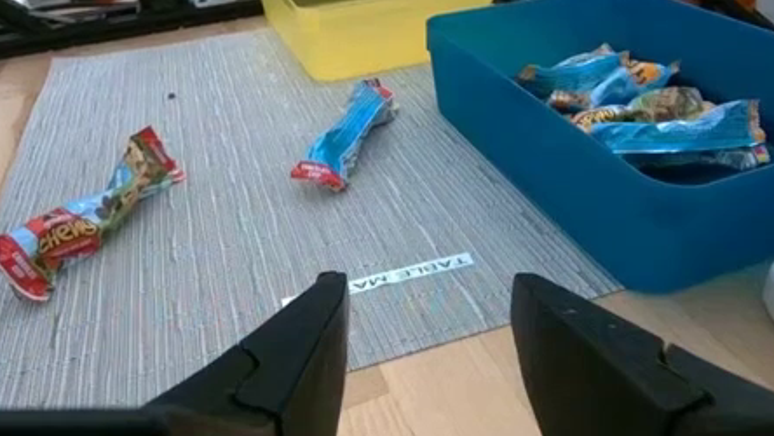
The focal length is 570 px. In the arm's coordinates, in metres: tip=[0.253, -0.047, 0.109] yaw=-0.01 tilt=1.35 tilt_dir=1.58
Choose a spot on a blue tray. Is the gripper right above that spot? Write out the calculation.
Blue tray: pixel (672, 232)
Where the gripper would land: below the image
Offset right in the image ~ 0.108 m
Offset up in the image ~ 0.111 m
Image right, in the arm's axes = (cos(yaw), sin(yaw)) = (cos(-0.01), sin(-0.01)) = (1.000, -0.010)
Image up, in the arm's axes = (-sin(yaw), cos(yaw)) = (0.010, 1.000)
Move = offset right * image right + offset up * image up = 0.108 * (1.000, -0.010) + 0.111 * (0.010, 1.000) = (0.109, 0.110) m
Goal = tip + move = (0.253, -0.047) + (0.109, 0.110) = (0.362, 0.063) m
Length of the move = sqrt(0.109**2 + 0.110**2) = 0.155 m
Lined up (within 0.02 m)? 0.155 >= 0.02, so no
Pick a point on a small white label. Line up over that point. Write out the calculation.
Small white label: pixel (447, 264)
Where the gripper would land: below the image
Offset right in the image ~ 0.016 m
Offset up in the image ~ 0.146 m
Image right, in the arm's axes = (cos(yaw), sin(yaw)) = (cos(-0.01), sin(-0.01)) = (1.000, -0.010)
Image up, in the arm's axes = (-sin(yaw), cos(yaw)) = (0.010, 1.000)
Move = offset right * image right + offset up * image up = 0.016 * (1.000, -0.010) + 0.146 * (0.010, 1.000) = (0.017, 0.146) m
Goal = tip + move = (0.253, -0.047) + (0.017, 0.146) = (0.270, 0.099) m
Length of the move = sqrt(0.017**2 + 0.146**2) = 0.147 m
Already lined up (within 0.02 m)? 0.147 >= 0.02, so no
